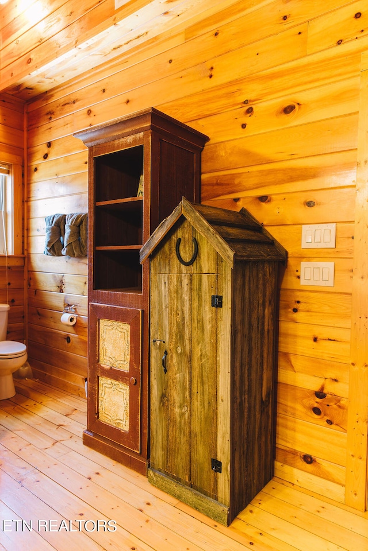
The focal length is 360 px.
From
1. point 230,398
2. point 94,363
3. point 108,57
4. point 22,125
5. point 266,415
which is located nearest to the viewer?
point 230,398

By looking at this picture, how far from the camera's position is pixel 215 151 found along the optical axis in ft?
6.98

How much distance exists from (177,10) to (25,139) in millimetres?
2093

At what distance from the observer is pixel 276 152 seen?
74.0 inches

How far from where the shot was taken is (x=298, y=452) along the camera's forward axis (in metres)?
1.82

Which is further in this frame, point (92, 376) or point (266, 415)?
point (92, 376)

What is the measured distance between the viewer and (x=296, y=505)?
1672 millimetres

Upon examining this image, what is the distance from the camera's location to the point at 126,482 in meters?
1.83

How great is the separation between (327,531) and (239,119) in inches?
80.4

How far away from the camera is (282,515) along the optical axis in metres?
1.60

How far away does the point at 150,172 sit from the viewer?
1849 mm

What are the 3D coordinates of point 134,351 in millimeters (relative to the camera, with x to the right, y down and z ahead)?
(-264, 409, 1930)

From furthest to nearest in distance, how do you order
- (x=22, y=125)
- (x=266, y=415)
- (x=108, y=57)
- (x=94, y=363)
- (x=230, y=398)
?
(x=22, y=125) → (x=108, y=57) → (x=94, y=363) → (x=266, y=415) → (x=230, y=398)

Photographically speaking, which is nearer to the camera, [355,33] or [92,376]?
[355,33]

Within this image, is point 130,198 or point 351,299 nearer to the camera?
point 351,299

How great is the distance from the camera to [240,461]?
1.59m

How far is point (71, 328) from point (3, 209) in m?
1.42

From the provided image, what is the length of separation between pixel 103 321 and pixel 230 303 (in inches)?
36.3

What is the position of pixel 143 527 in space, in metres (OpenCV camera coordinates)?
(-0.17, 1.07, 1.52)

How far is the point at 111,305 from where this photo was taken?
6.82ft

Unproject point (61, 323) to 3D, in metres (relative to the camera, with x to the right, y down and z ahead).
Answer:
(-1.09, 0.43, 3.20)

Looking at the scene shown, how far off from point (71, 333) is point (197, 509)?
6.19 ft

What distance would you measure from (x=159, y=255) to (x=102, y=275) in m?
0.64
